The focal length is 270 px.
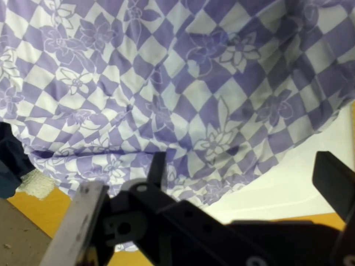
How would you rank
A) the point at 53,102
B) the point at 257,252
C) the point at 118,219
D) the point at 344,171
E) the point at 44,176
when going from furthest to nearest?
1. the point at 44,176
2. the point at 53,102
3. the point at 344,171
4. the point at 118,219
5. the point at 257,252

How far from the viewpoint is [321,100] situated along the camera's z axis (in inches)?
6.13

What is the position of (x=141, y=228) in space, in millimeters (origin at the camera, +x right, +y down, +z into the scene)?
(-13, 36, 103)

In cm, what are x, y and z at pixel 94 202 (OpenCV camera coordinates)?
(-3.1, 2.6, 10.2)

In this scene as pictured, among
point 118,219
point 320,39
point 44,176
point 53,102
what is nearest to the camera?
point 118,219

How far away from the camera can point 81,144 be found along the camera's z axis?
0.233m

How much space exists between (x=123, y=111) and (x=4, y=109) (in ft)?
0.322

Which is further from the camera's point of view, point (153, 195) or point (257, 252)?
point (153, 195)

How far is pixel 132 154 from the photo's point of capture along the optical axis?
21.5 cm

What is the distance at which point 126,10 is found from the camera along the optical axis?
0.570ft

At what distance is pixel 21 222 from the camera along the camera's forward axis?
2.102ft

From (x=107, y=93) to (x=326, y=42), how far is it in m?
0.149

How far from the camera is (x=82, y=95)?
0.701 feet

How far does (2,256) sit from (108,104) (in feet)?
1.845

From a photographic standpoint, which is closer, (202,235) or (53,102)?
(202,235)

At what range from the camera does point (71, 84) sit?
0.693 feet

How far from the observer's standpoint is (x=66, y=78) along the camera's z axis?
0.686ft

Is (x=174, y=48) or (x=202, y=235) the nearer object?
(x=202, y=235)

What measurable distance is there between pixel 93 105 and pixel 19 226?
56.0 cm

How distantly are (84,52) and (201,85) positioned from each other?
91 millimetres

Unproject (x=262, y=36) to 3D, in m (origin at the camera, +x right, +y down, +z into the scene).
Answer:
(0.047, -0.053, 0.147)

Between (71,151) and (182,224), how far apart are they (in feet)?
0.593

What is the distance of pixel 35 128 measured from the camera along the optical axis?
0.765 feet
